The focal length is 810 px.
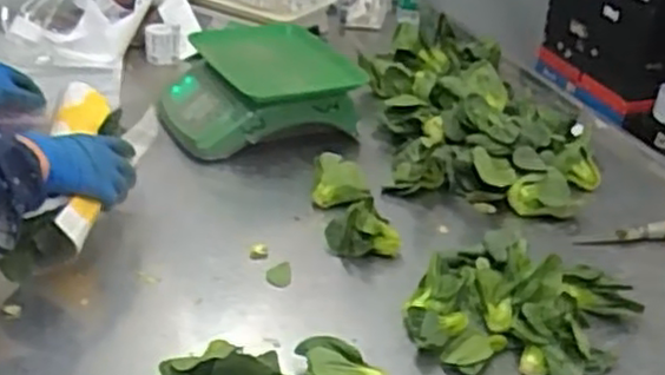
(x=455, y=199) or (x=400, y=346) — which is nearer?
(x=400, y=346)

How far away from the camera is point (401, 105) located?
1.382 meters

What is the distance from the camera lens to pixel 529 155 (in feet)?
3.973

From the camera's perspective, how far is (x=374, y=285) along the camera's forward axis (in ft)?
3.320

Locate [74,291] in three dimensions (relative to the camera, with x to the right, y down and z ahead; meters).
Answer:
(-0.293, 0.119, 0.929)

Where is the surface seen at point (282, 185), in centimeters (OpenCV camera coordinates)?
(-7.4, -0.2, 120.7)

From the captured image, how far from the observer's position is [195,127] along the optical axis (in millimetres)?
1243

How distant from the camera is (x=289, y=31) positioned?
1440mm

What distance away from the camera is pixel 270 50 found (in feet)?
4.470

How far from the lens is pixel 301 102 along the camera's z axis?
4.046ft

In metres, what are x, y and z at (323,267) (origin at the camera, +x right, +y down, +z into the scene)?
(-0.011, 0.100, 1.021)

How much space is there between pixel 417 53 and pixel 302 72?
0.393 metres

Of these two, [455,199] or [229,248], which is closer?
[229,248]

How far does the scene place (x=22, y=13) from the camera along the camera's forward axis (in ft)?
5.148

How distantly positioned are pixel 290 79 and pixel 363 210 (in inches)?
12.79

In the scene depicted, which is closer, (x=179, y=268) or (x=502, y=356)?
(x=502, y=356)

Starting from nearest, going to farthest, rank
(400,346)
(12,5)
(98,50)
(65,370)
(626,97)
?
1. (65,370)
2. (400,346)
3. (98,50)
4. (12,5)
5. (626,97)

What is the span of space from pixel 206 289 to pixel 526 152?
0.531 m

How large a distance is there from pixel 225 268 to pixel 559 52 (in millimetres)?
1429

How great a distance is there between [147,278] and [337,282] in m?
0.231

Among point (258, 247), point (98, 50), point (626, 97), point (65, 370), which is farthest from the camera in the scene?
point (626, 97)

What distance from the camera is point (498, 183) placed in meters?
1.187

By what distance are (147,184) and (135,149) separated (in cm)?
15.7
